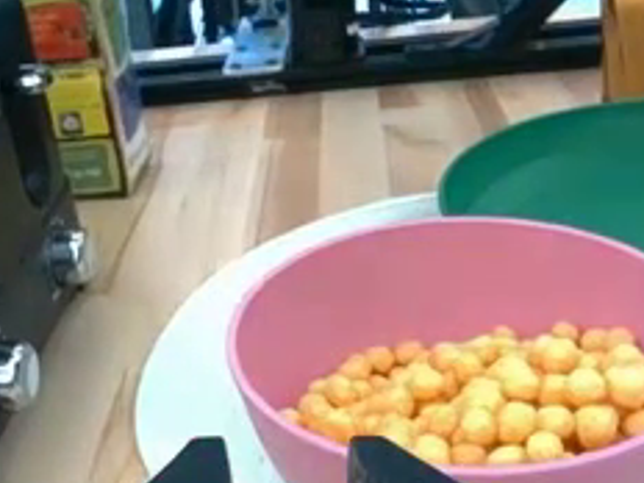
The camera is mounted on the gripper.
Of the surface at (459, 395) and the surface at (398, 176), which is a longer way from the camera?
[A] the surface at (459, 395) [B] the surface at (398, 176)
B
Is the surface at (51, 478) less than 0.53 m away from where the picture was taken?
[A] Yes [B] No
A
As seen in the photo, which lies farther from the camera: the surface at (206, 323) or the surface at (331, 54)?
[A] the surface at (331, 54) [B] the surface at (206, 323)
A
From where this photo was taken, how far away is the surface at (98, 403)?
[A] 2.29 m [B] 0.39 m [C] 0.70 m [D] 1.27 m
B
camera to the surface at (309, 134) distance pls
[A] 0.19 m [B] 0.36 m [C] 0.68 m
C
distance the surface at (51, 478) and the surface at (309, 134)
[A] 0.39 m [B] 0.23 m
A
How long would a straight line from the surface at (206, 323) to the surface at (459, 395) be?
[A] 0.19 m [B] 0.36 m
A
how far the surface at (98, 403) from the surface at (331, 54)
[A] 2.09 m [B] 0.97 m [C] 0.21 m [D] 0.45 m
D
